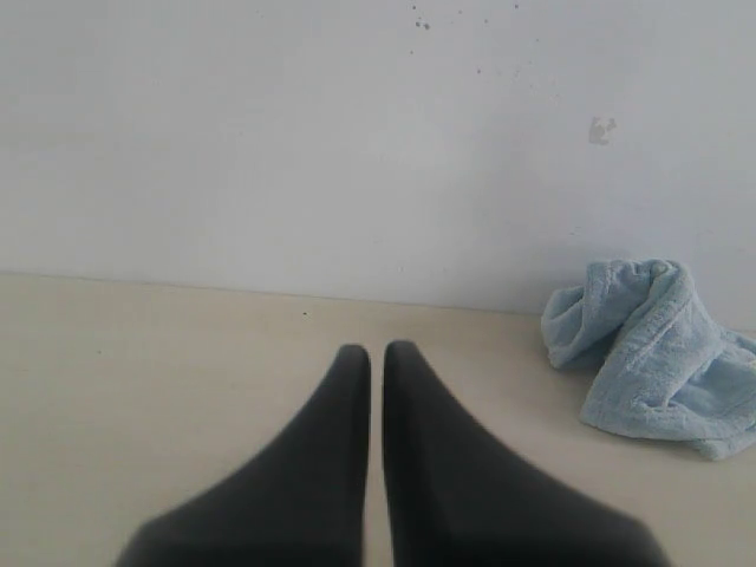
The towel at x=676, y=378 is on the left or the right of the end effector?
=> For the towel at x=676, y=378, it's right.
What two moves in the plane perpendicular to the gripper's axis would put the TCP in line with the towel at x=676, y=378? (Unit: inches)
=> The gripper should go 9.6 in to the right and 7.5 in down.
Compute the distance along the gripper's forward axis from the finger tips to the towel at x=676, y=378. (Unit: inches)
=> Approx. 12.4 in.
